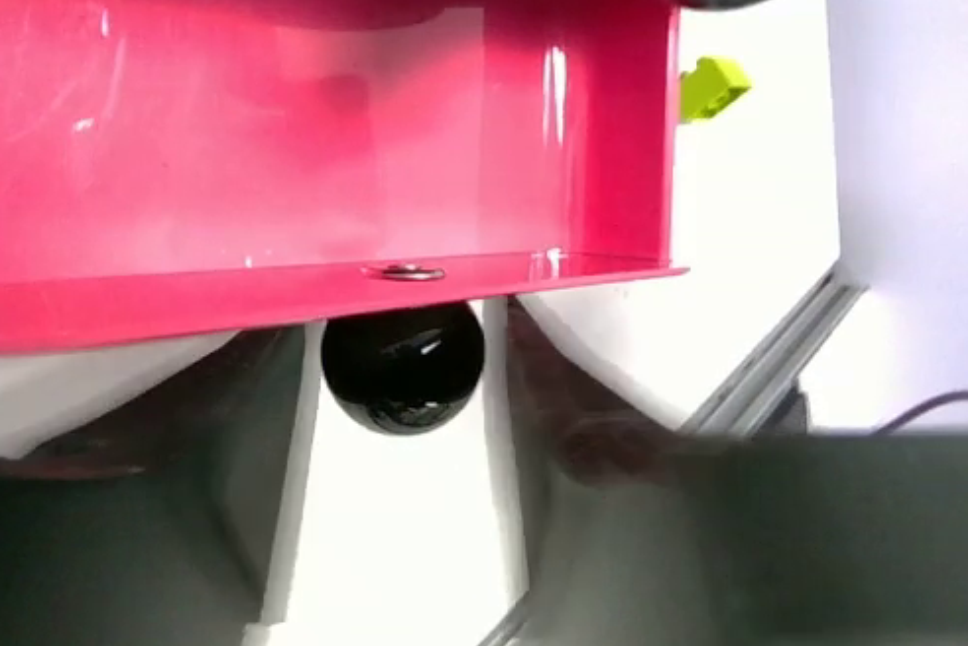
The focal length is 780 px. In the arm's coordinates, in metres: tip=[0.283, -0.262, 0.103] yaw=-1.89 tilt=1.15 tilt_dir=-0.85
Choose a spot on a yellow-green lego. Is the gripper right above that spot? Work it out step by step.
Yellow-green lego: at (717, 83)
Where the gripper would land: (402, 307)
Offset right in the image ≈ 0.286 m
Offset up in the image ≈ 0.093 m
Image right, in the arm's axes = (cos(yaw), sin(yaw)) = (cos(-1.89), sin(-1.89)) = (-0.314, -0.949)
Image up, in the arm's axes = (-sin(yaw), cos(yaw)) = (0.949, -0.314)
Move = offset right × image right + offset up × image up = 0.286 × (-0.314, -0.949) + 0.093 × (0.949, -0.314) = (-0.002, -0.301) m
Goal = tip + move = (0.283, -0.262) + (-0.002, -0.301) = (0.281, -0.563) m
Distance to move = √((-0.002)² + (-0.301)²) = 0.301 m
Lined up (within 0.02 m)? 0.301 ≥ 0.02, so no
